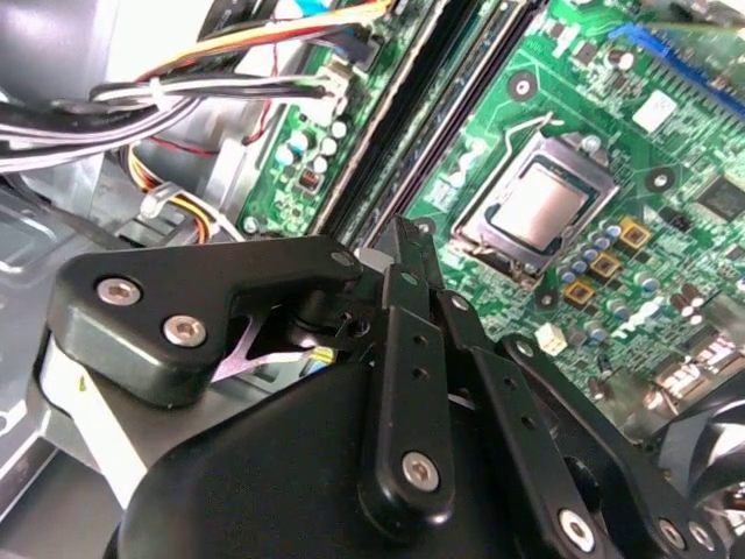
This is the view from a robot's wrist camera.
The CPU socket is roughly 65 mm across.
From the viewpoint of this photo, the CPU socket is 209 mm away.
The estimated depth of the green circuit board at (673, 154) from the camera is 195 mm.
